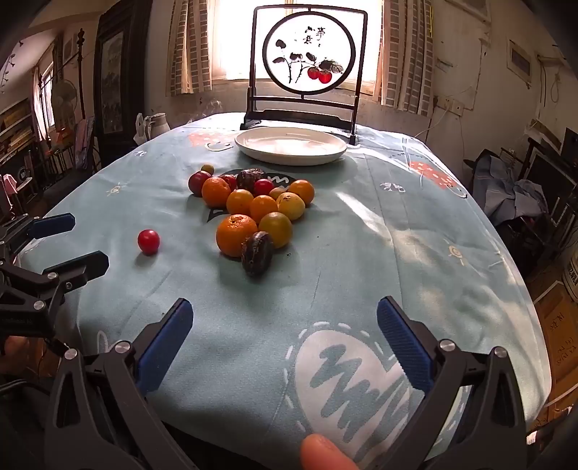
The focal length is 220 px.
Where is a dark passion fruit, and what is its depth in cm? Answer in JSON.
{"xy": [257, 253], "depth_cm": 19.3}
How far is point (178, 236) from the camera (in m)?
0.26
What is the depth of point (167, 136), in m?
0.56
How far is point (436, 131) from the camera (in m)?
0.98
